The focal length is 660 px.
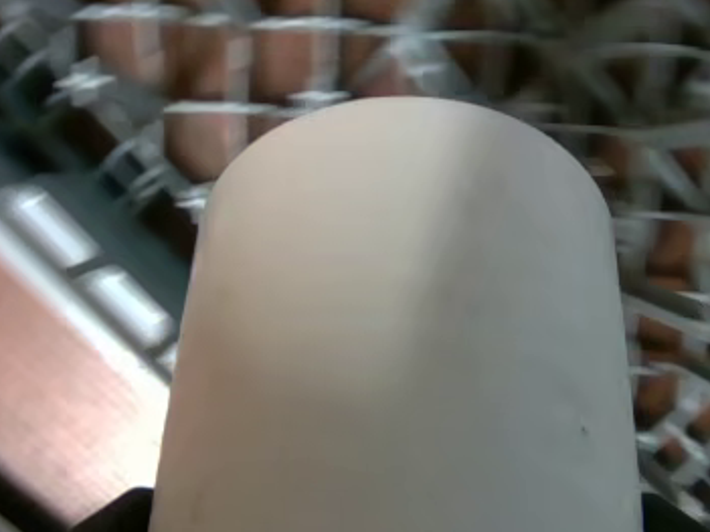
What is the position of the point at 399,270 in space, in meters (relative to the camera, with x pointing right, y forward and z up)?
(0.005, 0.075, -0.001)

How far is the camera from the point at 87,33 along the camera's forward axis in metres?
0.300

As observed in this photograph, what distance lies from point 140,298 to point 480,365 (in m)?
0.198

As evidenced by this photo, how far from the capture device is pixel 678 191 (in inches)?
12.05

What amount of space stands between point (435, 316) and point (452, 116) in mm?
28

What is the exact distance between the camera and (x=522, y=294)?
0.078 m

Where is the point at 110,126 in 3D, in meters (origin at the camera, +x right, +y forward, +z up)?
(-0.110, 0.306, 0.063)

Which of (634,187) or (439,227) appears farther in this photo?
(634,187)

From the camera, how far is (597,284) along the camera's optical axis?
89mm

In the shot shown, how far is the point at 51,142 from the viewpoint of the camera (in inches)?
11.83

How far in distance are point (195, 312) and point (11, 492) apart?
30.6cm

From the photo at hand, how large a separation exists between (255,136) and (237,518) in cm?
25.6

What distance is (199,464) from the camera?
0.076 metres

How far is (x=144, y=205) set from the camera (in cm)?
30.9

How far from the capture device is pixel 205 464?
0.075m

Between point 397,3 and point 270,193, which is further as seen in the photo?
point 397,3

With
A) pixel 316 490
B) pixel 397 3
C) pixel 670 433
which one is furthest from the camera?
pixel 670 433

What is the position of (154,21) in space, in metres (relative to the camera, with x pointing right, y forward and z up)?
(-0.087, 0.298, 0.107)

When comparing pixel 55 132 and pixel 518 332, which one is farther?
pixel 55 132

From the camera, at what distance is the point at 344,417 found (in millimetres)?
69

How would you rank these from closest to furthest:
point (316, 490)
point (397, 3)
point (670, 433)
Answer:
point (316, 490) → point (397, 3) → point (670, 433)
